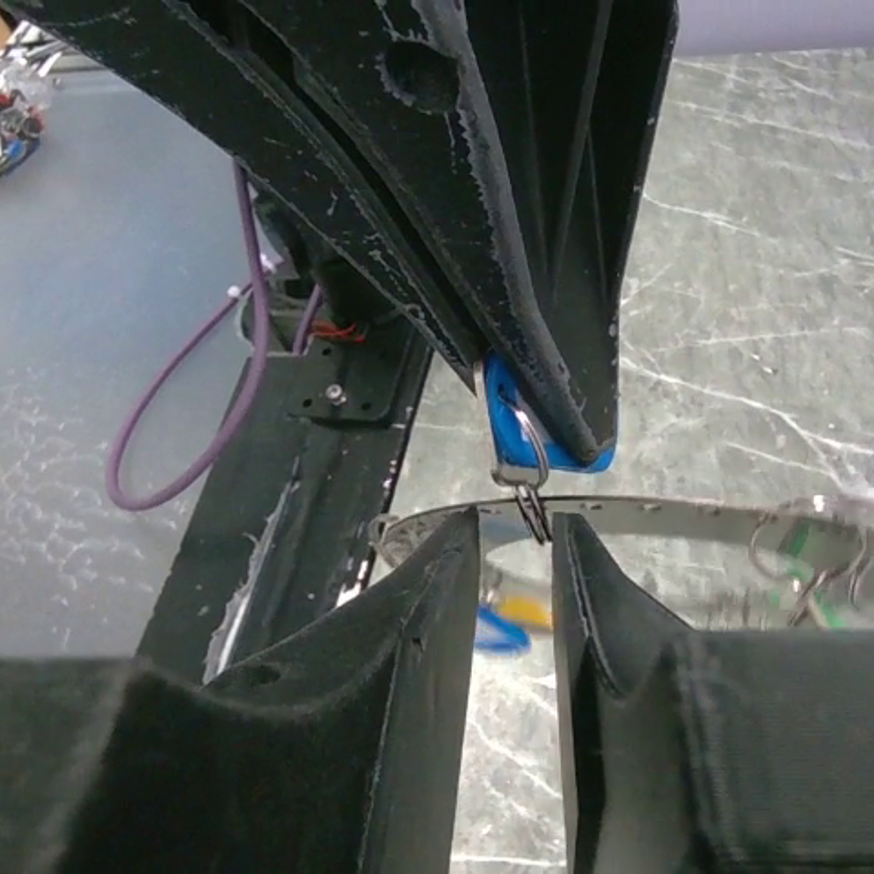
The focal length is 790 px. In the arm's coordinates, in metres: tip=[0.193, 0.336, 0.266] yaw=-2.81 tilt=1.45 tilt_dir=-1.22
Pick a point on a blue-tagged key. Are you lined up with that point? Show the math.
Blue-tagged key: at (507, 425)
Where the gripper would land, going straight down: (619, 778)
Offset right in the image ≈ 0.004 m
Offset up in the image ≈ 0.003 m
Image right, in the arm's axes = (cos(yaw), sin(yaw)) = (cos(-2.81), sin(-2.81)) = (-0.946, -0.326)
Image up, in the arm's axes = (-sin(yaw), cos(yaw)) = (0.326, -0.946)
Move = offset right * image right + offset up * image up = 0.004 * (-0.946, -0.326) + 0.003 * (0.326, -0.946) = (-0.003, -0.004) m
Goal = tip + move = (0.193, 0.336) + (-0.003, -0.004) = (0.190, 0.332) m
Distance to move = sqrt((-0.003)^2 + (-0.004)^2) = 0.005 m
Lined up (within 0.02 m)? 0.005 < 0.02, so yes
